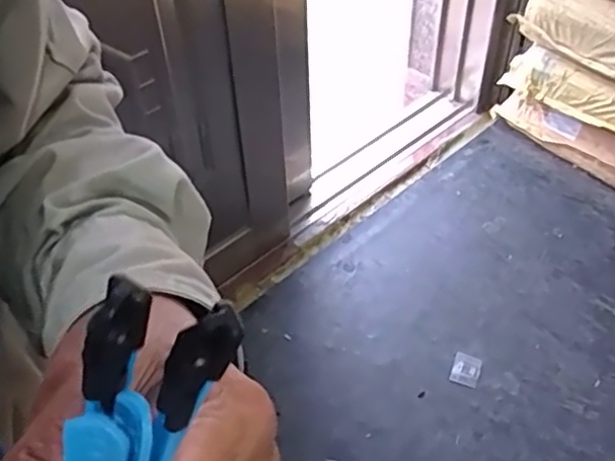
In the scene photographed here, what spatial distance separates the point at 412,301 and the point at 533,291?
221 millimetres

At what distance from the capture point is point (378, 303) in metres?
1.195

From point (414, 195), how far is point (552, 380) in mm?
477

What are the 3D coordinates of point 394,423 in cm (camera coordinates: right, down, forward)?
(13.7, 29.8, 102.4)

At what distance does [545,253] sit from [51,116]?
3.626 feet

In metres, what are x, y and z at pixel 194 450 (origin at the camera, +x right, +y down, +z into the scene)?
(-0.028, 0.055, 0.169)

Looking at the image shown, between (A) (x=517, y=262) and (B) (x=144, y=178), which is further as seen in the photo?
(A) (x=517, y=262)

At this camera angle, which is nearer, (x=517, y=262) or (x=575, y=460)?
(x=575, y=460)

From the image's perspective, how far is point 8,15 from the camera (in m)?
0.224

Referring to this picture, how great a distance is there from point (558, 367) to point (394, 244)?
0.374 m

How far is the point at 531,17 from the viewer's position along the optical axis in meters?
1.269

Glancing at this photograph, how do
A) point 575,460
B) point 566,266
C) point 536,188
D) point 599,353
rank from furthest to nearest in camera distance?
point 536,188
point 566,266
point 599,353
point 575,460

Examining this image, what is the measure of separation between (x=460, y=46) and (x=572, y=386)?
0.837 metres

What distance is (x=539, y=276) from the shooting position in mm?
1203

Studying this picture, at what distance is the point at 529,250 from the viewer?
124.3cm

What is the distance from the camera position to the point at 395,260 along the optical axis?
4.107 ft

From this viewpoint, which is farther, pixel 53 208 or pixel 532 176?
pixel 532 176

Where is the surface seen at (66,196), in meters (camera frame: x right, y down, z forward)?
(-0.092, -0.013, 0.261)

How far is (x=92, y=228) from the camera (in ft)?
0.833

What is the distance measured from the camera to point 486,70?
57.79 inches

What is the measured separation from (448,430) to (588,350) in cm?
29.0

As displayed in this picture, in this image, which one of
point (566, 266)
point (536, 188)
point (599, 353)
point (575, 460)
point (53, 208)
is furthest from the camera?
point (536, 188)

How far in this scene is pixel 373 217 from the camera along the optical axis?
133.4cm
